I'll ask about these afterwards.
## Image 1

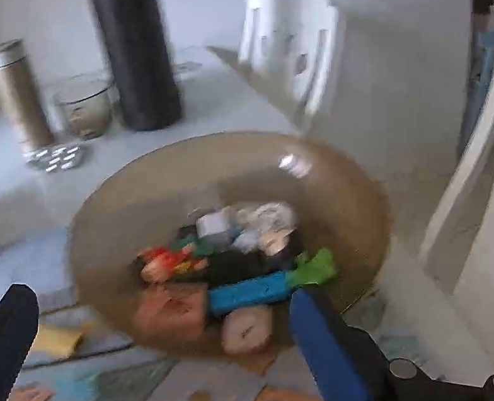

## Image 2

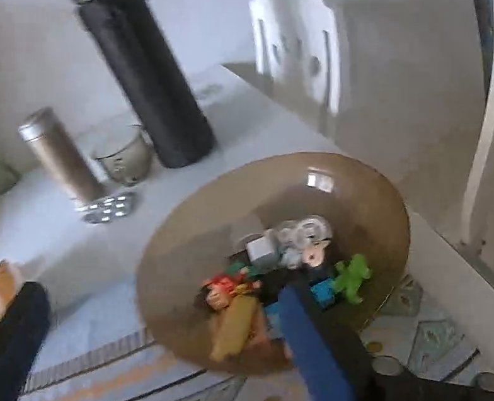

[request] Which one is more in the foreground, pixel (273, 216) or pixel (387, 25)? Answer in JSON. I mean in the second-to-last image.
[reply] {"answer": "pixel (273, 216)"}
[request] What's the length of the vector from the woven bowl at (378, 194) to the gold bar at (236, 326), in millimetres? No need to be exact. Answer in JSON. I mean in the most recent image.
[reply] {"answer_mm": 183}
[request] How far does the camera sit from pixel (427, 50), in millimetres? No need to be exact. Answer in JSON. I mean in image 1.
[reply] {"answer_mm": 1276}
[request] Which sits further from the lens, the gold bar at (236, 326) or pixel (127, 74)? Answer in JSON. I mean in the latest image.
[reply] {"answer": "pixel (127, 74)"}
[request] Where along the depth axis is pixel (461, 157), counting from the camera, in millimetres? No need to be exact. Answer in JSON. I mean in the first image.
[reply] {"answer_mm": 1681}
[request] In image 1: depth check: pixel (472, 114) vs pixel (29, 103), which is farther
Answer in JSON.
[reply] {"answer": "pixel (472, 114)"}
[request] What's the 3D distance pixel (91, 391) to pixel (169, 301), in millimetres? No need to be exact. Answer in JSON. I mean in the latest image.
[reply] {"answer_mm": 137}
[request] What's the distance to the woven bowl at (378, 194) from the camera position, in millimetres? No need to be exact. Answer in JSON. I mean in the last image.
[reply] {"answer_mm": 367}
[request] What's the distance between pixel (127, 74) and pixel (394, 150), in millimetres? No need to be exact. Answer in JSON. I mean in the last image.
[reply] {"answer_mm": 1195}
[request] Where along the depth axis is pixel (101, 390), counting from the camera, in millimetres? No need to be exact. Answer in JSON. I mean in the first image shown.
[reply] {"answer_mm": 264}
